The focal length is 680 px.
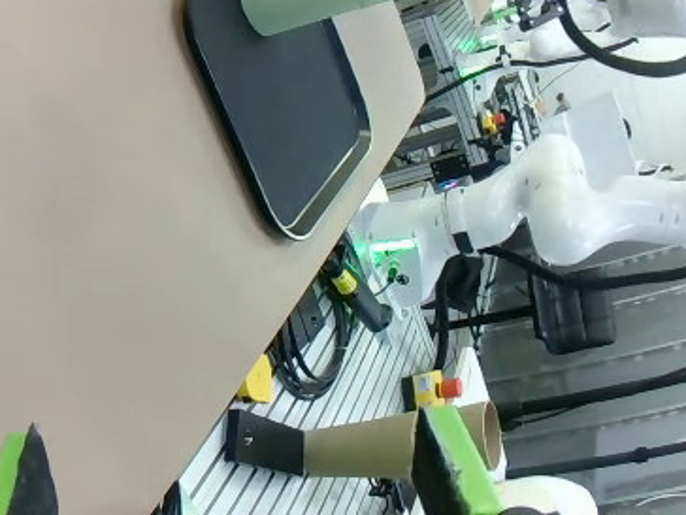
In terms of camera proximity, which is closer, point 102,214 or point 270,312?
point 102,214

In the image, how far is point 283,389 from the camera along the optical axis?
86.2 cm

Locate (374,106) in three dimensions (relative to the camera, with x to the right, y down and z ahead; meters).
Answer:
(0.046, -0.211, 0.951)

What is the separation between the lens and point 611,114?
8.519ft

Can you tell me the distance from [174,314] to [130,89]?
0.16 m

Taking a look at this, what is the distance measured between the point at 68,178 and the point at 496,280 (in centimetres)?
362.5

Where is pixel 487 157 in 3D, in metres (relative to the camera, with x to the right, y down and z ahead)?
(0.584, -0.390, 2.695)

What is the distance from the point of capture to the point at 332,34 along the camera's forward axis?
0.83m

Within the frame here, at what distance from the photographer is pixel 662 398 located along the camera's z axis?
3645 mm

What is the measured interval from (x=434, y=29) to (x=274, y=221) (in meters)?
2.27

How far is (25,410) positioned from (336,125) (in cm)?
54.5

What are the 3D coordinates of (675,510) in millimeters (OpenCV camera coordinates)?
(1695, 1272, 3013)

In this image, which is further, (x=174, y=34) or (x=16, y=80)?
(x=174, y=34)

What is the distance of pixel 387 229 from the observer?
117.7 cm

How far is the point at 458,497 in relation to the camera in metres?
0.11

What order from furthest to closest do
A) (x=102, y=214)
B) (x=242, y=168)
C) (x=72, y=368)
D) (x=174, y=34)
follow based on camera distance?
(x=242, y=168) > (x=174, y=34) > (x=102, y=214) > (x=72, y=368)

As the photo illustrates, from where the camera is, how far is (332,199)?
721 millimetres

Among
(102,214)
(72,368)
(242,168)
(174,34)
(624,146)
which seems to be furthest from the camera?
(624,146)

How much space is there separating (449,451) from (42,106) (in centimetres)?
35.3

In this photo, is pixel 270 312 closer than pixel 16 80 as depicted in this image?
No

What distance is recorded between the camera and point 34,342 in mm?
349

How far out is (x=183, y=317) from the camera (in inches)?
18.74

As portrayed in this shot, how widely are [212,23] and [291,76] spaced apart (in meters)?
0.14
